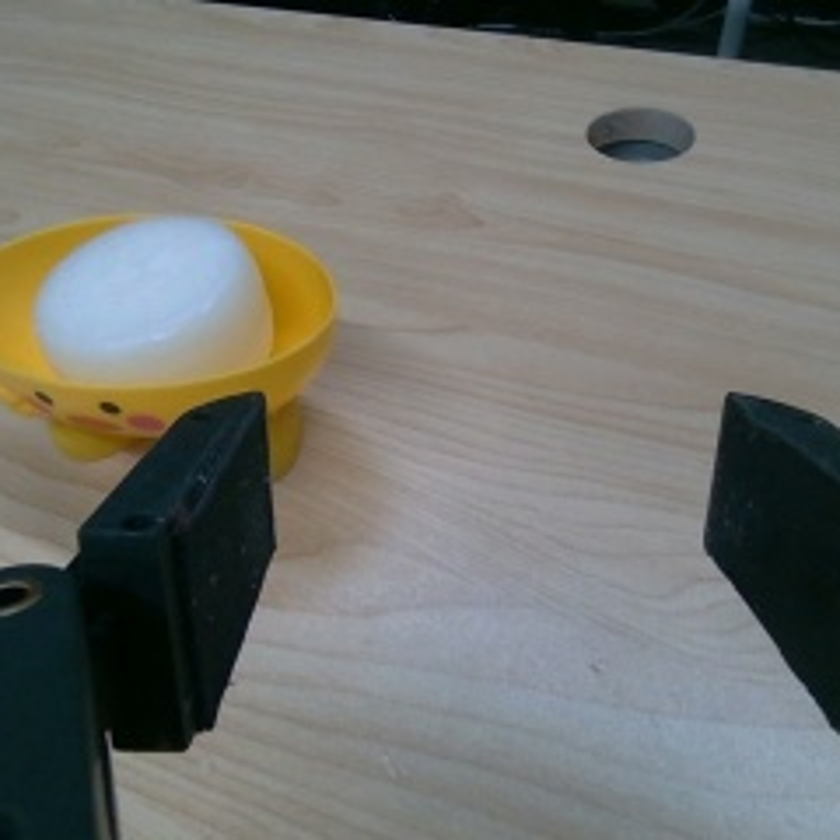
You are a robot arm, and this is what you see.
<question>Pulling the yellow bowl at (106, 418) toward the side edge of the photo it's closest to: right or left?
1) right
2) left</question>
<answer>2</answer>
<question>Someone sharing the camera's viewpoint is told to glance toward the yellow bowl at (106, 418). With 12 o'clock straight ahead, should they glance nearer 3 o'clock or 9 o'clock?
1) 9 o'clock
2) 3 o'clock</question>
<answer>1</answer>
